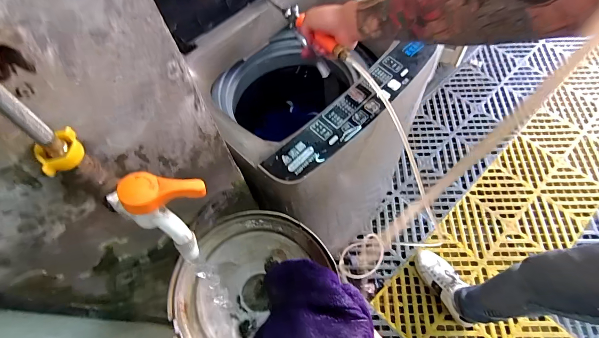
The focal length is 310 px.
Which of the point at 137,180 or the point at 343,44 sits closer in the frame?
the point at 137,180

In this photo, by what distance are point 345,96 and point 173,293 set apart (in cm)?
42.6

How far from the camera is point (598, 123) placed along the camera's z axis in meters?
1.428

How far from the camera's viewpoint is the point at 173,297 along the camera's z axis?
46.0 centimetres

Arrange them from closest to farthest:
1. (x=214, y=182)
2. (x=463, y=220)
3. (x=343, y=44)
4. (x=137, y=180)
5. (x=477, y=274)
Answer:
1. (x=137, y=180)
2. (x=214, y=182)
3. (x=343, y=44)
4. (x=477, y=274)
5. (x=463, y=220)

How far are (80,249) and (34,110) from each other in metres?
0.184

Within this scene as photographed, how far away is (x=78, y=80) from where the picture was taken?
0.233 m

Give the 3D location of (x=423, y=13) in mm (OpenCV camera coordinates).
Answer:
(162, -201, 410)

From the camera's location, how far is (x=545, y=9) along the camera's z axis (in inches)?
11.78

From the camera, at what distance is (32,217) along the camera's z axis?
28.0cm

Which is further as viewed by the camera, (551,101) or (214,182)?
(551,101)

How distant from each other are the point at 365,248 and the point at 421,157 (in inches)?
19.26

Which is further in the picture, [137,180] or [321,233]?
[321,233]

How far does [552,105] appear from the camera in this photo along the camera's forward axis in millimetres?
1491

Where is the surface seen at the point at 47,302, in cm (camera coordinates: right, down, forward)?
(-28.1, 14.9, 35.1)

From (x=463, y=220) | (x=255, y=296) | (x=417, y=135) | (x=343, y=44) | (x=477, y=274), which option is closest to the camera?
(x=255, y=296)

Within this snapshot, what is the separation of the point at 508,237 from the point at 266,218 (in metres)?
1.151

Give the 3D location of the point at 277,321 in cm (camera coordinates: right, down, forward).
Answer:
(-2.2, 15.4, 31.4)

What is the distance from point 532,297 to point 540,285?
2.05 inches

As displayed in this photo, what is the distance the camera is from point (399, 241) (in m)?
1.196

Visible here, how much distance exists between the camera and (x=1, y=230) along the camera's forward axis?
0.266 meters

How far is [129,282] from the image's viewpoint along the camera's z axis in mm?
450

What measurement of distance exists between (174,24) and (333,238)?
88.9 centimetres
